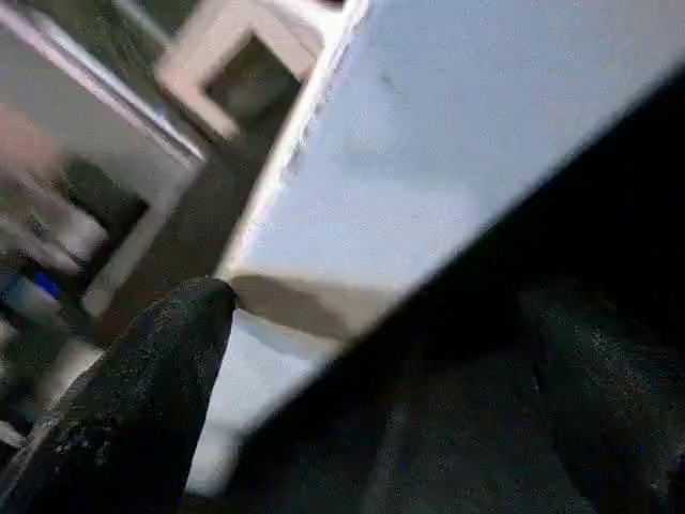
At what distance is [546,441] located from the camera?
117 millimetres

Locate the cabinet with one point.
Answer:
(96,161)

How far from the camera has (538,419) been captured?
4.80 inches
